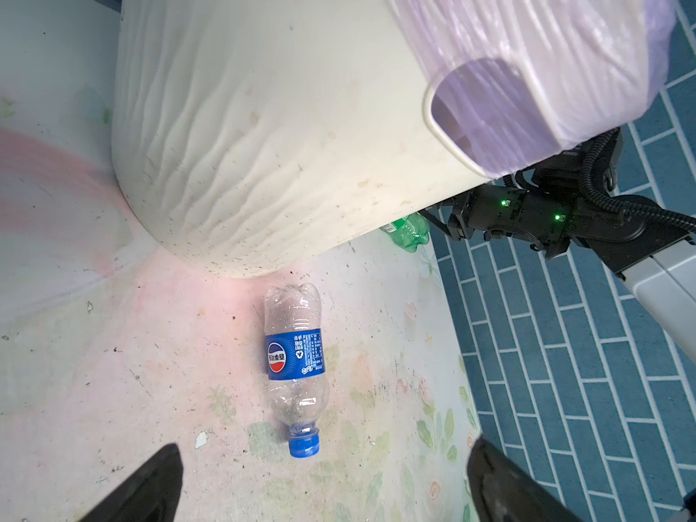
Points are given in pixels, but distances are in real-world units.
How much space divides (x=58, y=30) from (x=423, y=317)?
1.916ft

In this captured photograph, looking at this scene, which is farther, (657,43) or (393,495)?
(393,495)

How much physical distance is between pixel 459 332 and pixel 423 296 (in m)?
0.200

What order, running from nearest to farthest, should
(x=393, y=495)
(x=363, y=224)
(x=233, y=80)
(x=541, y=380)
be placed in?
1. (x=233, y=80)
2. (x=363, y=224)
3. (x=393, y=495)
4. (x=541, y=380)

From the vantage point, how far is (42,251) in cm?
20.0

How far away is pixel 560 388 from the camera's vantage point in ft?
1.922

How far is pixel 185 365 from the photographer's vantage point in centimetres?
24.6

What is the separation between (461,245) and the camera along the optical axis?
715mm

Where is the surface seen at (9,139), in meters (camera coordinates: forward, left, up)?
(0.207, 0.256, 0.086)

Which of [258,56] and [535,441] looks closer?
[258,56]

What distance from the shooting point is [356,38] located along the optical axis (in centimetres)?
10.2

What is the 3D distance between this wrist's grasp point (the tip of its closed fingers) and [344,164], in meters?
0.115

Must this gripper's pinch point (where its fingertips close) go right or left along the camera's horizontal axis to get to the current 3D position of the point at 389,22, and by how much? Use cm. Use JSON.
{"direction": "right", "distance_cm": 2.1}

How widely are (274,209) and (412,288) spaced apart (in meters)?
0.426

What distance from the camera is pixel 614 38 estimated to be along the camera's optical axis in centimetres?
9.6

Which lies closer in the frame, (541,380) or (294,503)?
(294,503)

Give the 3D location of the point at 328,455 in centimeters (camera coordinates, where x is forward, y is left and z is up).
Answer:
(32.5, 2.4, -21.2)

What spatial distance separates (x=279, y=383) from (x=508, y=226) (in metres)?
0.309

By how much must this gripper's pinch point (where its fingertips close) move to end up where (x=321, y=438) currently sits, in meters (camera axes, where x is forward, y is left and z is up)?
(0.236, 0.023, -0.135)

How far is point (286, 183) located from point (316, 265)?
0.795 feet

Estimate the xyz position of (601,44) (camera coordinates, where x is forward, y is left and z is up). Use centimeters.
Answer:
(9.7, -7.3, 5.8)

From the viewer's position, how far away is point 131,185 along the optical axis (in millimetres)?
230

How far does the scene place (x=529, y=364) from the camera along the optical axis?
2.036ft

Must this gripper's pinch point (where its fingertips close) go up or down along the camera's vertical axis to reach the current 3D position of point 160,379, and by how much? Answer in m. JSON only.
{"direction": "down", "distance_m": 0.035}

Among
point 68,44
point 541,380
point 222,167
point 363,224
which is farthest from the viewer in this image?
point 541,380

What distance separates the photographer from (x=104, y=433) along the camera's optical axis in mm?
193

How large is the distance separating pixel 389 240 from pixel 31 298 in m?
0.476
